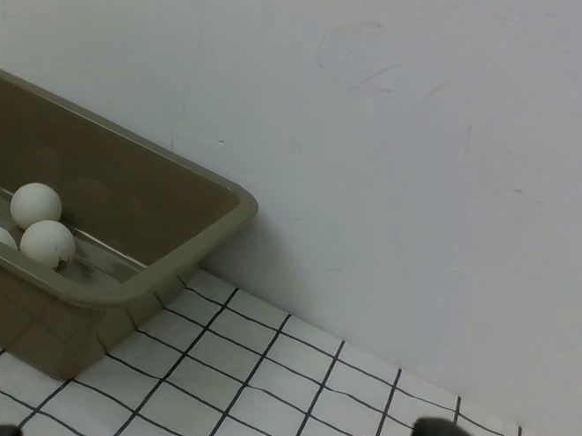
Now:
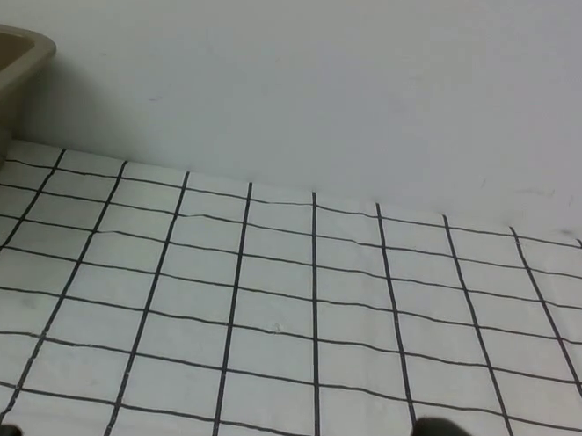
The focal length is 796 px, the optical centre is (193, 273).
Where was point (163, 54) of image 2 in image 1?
[351, 235]
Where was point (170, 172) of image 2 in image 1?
[327, 338]
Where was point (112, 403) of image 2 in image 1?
out of view
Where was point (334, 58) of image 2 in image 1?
[513, 286]
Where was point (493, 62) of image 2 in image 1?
out of view
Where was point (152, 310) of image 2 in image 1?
out of view
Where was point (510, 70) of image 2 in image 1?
out of view
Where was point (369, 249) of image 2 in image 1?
out of view
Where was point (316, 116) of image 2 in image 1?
[481, 331]
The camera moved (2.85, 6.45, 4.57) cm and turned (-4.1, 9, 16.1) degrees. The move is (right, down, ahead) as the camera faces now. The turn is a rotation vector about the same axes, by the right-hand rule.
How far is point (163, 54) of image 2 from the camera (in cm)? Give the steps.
In image 1: (351, 235)
Lens distortion: small
With the camera's turn undone = (351, 235) rotated by (4.1, -9, -16.1) degrees = (202, 155)
Parallax in y = 155 − 54 = 101 px
Pixels from centre = 155 − 273 = -118 px
Depth = (focal length × move down − pixels from centre × move ahead) ÷ parallax = (796 × 6.45 − (-118) × 4.57) ÷ 101 = (5134.2 − (-539.26)) ÷ 101 = 5673.46 ÷ 101 = 56.2 cm
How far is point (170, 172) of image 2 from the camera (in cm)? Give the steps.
In image 1: (327, 338)
Lens distortion: small
With the camera's turn undone = (327, 338) rotated by (4.1, -9, -16.1) degrees = (207, 259)
Parallax in y = 259 − 172 = 87 px
Pixels from centre = 259 − 273 = -14 px
Depth = (focal length × move down − pixels from centre × move ahead) ÷ parallax = (796 × 6.45 − (-14) × 4.57) ÷ 87 = (5134.2 − (-63.98)) ÷ 87 = 5198.18 ÷ 87 = 59.7 cm
